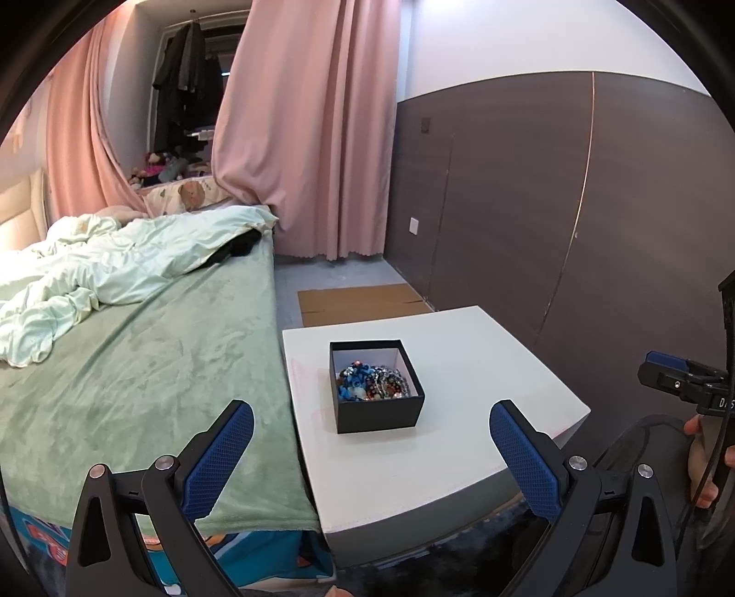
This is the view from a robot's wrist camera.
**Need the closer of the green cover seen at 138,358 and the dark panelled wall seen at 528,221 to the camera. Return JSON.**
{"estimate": "green cover"}

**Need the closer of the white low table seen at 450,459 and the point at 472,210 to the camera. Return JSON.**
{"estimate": "white low table seen at 450,459"}

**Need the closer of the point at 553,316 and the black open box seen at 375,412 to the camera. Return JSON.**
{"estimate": "black open box seen at 375,412"}

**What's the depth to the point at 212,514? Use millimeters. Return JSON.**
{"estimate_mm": 210}

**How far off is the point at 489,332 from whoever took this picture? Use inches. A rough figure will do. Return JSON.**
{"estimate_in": 22}

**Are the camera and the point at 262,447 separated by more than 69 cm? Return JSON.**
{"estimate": false}

